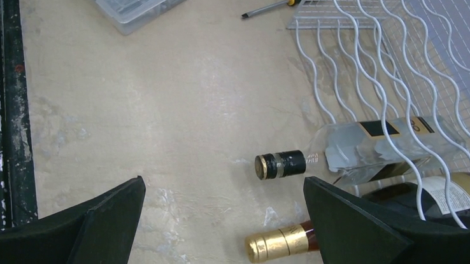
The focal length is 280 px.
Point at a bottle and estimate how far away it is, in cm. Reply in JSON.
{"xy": [349, 156], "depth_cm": 32.3}
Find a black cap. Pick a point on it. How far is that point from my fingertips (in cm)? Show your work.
Where the fingertips would meet: pixel (224, 182), depth: about 14.6 cm
Black cap: pixel (280, 165), depth: about 31.1 cm
Ahead = object depth - fingertip depth = 31.1 - 14.6 = 16.5 cm
Right of the fingertips: about 6.1 cm
Down from the fingertips: about 2.1 cm
Straight-line distance = sqrt(ahead^2 + right^2 + down^2) = sqrt(16.5^2 + 6.1^2 + 2.1^2) = 17.7 cm
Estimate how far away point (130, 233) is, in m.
0.12
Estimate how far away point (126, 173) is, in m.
0.32
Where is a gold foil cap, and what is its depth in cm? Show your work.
Pixel: (271, 245)
Opposite edges: (246, 251), (306, 236)
Apparent size = sqrt((306 - 246)^2 + (251 - 236)^2) = 62 px
Real size: about 6.6 cm
Depth = focal length * real size / apparent size = 280 * 6.6 / 62 = 29.8 cm
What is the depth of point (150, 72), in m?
0.38
